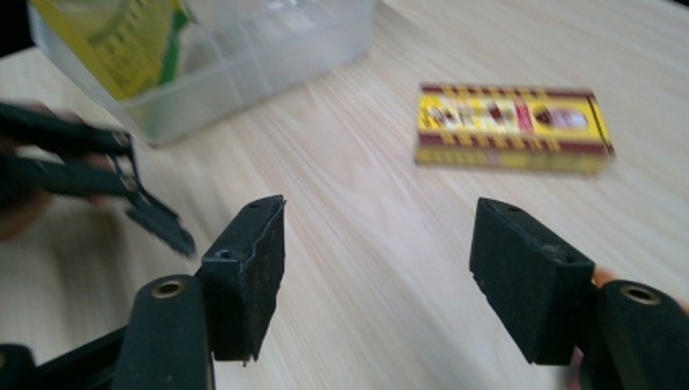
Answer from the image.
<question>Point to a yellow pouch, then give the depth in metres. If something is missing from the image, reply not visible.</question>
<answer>(121, 38), 0.225 m</answer>
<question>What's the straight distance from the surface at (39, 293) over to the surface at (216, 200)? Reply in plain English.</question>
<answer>Just about 0.120 m.</answer>
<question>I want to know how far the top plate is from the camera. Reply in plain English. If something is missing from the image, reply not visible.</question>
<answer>not visible</answer>
